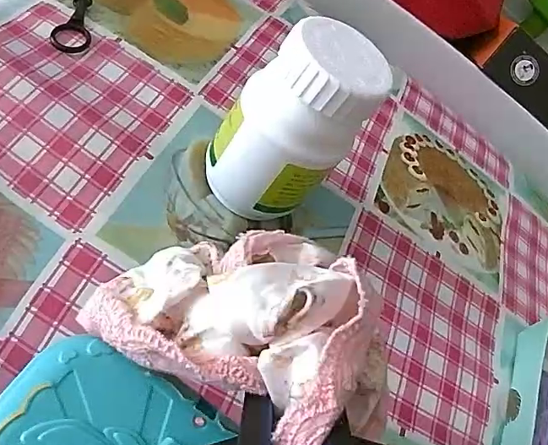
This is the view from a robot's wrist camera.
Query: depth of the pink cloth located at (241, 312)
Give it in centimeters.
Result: 11.8 cm.
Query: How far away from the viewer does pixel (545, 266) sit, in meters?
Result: 0.388 m.
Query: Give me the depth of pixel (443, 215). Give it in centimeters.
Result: 35.2 cm.
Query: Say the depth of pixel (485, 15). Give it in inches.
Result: 16.9 in.
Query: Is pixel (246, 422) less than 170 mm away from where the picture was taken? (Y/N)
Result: Y.
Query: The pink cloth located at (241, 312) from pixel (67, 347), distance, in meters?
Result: 0.043 m.
